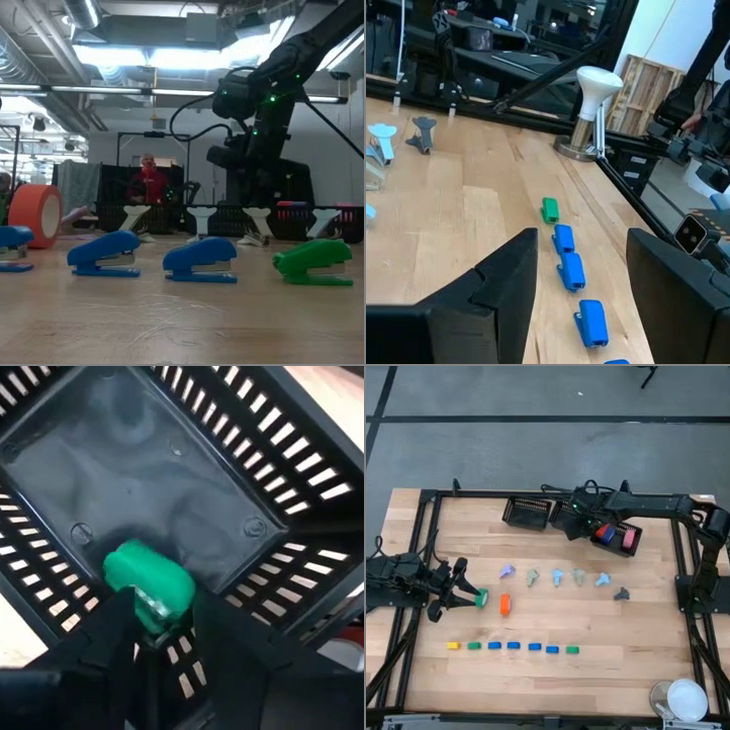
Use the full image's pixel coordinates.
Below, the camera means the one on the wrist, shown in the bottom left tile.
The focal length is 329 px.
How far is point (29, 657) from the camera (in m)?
0.16
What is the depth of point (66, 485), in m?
0.15
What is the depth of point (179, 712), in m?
0.11
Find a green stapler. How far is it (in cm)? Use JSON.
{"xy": [149, 577], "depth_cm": 12.7}
